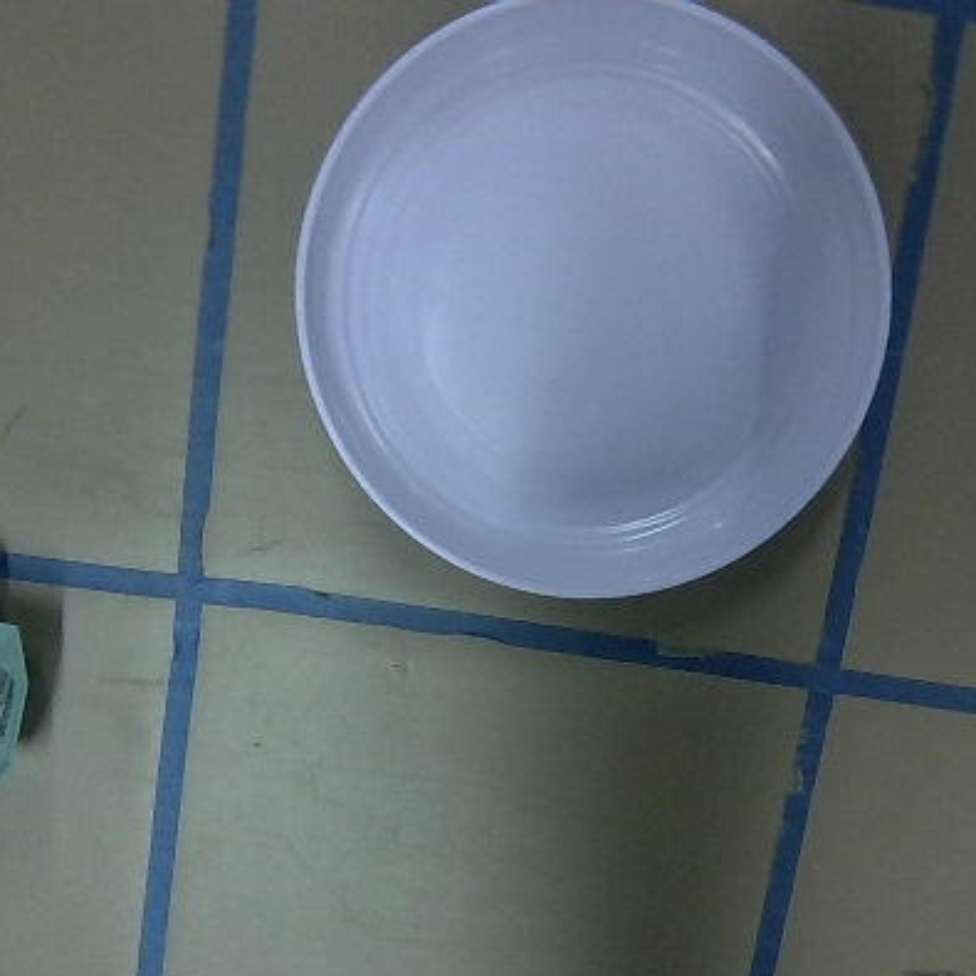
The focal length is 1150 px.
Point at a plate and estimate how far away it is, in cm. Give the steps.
Pixel: (596, 248)
Edge pixels: (297, 298), (888, 298)
Span in the image = 888 - 297 = 591 px
Actual span ≈ 20.0 cm
Distance = focal length · actual span / span in the image = 1150 · 20.0 / 591 = 38.9 cm
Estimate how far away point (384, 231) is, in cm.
39.8
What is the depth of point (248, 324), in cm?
41.4
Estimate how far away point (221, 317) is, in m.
0.41
